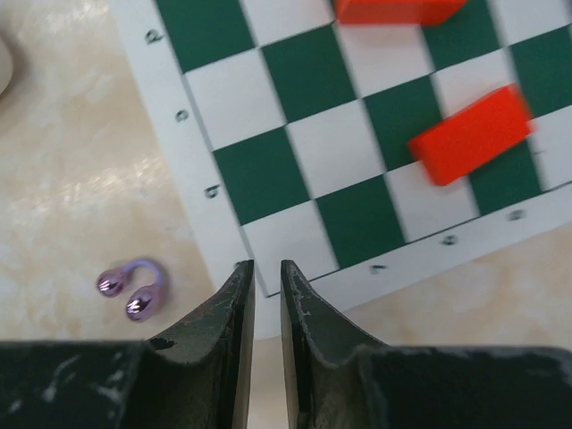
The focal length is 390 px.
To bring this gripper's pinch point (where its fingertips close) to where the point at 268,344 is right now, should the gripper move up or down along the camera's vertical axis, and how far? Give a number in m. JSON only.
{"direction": "down", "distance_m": 0.043}

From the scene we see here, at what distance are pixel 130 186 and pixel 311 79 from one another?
98 millimetres

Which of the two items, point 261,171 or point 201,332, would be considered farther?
point 261,171

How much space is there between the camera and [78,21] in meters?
0.17

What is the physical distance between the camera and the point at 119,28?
171mm

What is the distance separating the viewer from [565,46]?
19.0 cm

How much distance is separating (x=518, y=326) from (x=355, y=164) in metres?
0.12

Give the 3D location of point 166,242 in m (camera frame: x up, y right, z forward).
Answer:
(-0.013, -0.057, 0.182)

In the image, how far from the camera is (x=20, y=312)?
178mm

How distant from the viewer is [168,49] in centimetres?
17.4

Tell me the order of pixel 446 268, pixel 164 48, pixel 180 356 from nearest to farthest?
1. pixel 180 356
2. pixel 164 48
3. pixel 446 268

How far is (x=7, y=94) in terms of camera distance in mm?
170

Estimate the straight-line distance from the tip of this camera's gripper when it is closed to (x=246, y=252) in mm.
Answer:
38

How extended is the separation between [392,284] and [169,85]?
0.14 meters

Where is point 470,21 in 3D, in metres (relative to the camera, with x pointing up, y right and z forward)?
(0.092, 0.088, 0.184)

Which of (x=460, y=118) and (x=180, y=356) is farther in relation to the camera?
(x=460, y=118)

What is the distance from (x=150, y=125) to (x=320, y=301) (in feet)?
0.40

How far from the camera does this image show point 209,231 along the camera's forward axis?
182 millimetres

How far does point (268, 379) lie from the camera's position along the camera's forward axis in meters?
0.19

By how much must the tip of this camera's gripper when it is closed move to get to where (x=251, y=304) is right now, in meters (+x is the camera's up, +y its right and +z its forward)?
(-0.007, -0.004, -0.025)

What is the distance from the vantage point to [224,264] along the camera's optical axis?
0.18 m

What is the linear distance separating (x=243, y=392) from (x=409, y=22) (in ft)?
0.56

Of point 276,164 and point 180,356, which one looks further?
point 276,164

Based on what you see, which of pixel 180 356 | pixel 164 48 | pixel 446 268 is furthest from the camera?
pixel 446 268

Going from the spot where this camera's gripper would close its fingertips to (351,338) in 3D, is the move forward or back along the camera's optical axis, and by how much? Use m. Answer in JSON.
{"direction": "back", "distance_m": 0.070}

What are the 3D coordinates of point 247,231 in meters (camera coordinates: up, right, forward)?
(-0.008, -0.019, 0.184)

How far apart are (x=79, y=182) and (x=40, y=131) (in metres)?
0.03
